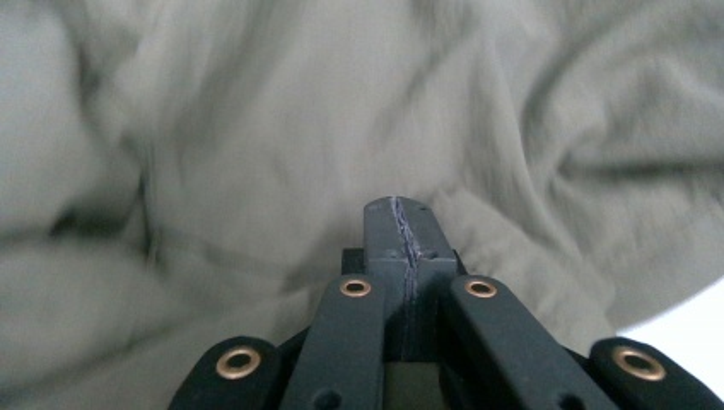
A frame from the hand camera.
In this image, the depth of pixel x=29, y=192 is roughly 10.1 centimeters.
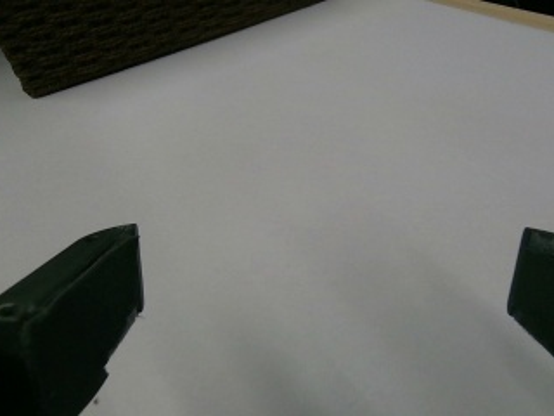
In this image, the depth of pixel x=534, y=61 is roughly 30.9 centimeters.
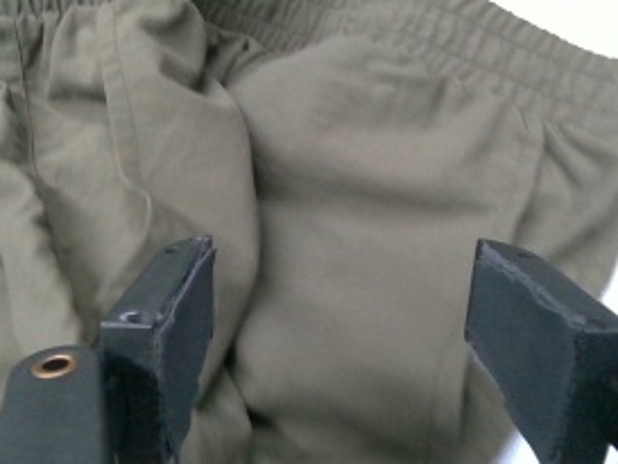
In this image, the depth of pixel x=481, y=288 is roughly 9.5 centimeters.
